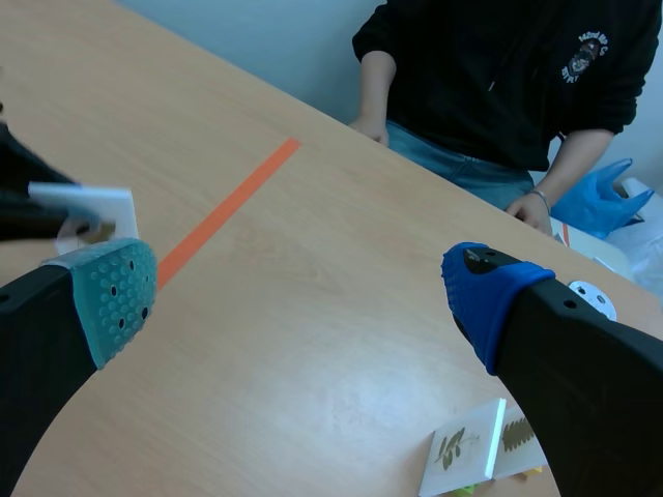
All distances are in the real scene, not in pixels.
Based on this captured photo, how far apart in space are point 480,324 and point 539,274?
0.02 m

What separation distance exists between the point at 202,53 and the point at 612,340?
0.71 meters

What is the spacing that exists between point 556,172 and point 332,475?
75.4 centimetres

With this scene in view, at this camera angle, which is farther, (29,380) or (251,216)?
(251,216)

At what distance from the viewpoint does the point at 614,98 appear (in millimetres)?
790

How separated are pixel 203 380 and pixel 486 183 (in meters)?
0.74

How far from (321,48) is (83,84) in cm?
62.7

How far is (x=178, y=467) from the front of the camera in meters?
0.30

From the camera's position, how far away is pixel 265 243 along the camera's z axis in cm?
45.2

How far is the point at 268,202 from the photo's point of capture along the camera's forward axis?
1.605ft

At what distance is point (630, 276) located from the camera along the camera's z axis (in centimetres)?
154.7

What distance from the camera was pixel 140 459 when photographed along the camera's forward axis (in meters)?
0.30

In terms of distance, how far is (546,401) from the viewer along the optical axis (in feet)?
0.27

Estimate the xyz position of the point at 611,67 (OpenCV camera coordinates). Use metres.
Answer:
(0.521, -0.340, 0.760)

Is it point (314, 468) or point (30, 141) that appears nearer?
point (314, 468)

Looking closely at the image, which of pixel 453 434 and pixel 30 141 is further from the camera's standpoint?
pixel 30 141

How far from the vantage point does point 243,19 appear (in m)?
0.96

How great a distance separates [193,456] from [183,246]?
200 mm

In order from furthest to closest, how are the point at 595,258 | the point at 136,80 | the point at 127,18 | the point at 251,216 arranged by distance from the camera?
the point at 595,258 → the point at 127,18 → the point at 136,80 → the point at 251,216

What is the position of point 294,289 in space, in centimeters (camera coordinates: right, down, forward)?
(-4.5, 4.5, 42.7)

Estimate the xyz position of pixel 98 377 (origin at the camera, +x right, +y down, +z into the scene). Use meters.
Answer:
(-0.192, 0.106, 0.322)

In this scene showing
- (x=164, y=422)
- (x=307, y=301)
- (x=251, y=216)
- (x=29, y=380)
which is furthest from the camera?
(x=251, y=216)

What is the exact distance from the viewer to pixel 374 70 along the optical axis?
0.80 meters
